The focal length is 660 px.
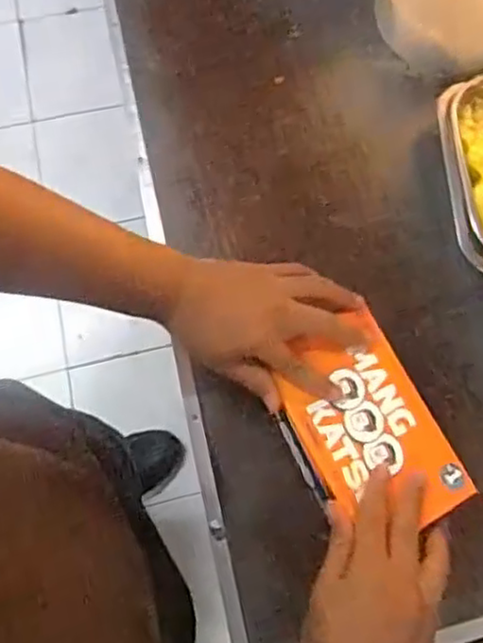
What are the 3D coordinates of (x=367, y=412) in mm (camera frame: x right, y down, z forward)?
(103, 71, 555)

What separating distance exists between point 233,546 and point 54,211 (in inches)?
13.10

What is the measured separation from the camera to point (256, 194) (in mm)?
668

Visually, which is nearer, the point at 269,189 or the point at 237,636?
the point at 237,636

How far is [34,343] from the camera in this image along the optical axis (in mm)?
1403

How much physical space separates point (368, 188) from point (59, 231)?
13.67 inches

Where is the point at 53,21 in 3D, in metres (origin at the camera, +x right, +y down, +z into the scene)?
(-0.479, -0.761, 1.571)

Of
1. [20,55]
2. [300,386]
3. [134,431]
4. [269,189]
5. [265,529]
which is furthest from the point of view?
[20,55]

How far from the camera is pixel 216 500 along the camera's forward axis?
0.59 meters

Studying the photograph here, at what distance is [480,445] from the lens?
61.2 cm

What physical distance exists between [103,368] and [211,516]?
0.86m

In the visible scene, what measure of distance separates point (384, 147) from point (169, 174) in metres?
0.23

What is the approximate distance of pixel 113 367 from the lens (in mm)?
1409

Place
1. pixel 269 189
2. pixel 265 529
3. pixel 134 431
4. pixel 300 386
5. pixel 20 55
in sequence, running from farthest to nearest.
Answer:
pixel 20 55 → pixel 134 431 → pixel 269 189 → pixel 265 529 → pixel 300 386

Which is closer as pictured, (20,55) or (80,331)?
(80,331)

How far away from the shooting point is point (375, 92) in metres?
0.70

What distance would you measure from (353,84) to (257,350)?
13.56 inches

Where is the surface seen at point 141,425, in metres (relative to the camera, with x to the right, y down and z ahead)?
(-0.200, 0.199, 1.363)

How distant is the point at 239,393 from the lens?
0.62m

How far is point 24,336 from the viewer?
1401mm

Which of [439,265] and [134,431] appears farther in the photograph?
[134,431]

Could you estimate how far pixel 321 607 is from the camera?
48.7cm

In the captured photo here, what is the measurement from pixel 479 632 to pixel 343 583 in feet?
0.55
